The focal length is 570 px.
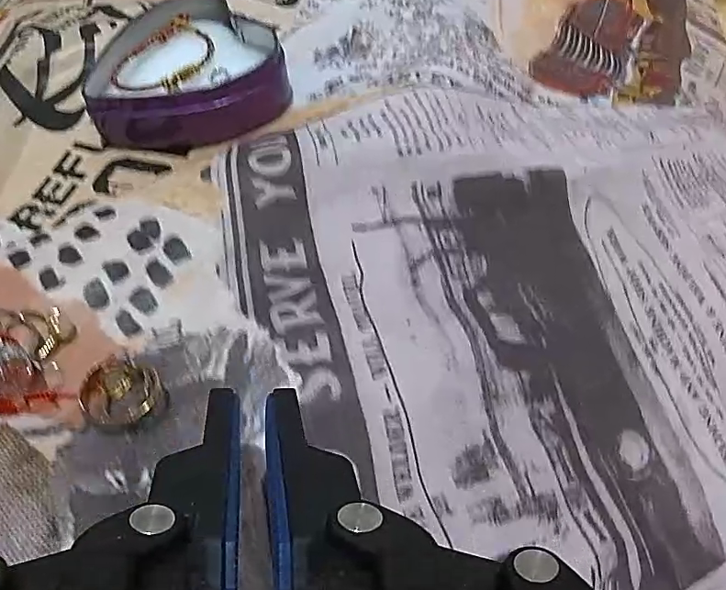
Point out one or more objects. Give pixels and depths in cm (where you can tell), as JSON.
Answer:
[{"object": "rings", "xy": [122, 392]}, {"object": "bedspread", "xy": [535, 258], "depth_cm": 20.9}]

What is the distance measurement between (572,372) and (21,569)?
16.6cm

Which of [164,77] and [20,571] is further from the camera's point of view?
[164,77]

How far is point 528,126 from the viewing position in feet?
0.82

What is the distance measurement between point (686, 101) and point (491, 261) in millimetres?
252

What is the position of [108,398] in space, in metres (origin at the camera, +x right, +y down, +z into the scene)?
(-0.070, 0.030, 0.146)

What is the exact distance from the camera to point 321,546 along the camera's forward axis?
0.08m

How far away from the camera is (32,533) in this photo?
111 mm

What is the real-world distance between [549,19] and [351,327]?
0.33m

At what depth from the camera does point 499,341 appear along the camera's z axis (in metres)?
0.18

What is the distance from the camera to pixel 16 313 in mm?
159

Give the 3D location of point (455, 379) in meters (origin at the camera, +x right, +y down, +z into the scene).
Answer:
(0.028, 0.025, 0.164)

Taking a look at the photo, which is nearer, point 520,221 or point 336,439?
point 336,439

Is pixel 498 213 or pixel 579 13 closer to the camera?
pixel 498 213

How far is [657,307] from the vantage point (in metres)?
0.21

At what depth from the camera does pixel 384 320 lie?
173mm

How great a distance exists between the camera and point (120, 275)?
0.569 ft

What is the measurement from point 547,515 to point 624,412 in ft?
0.18
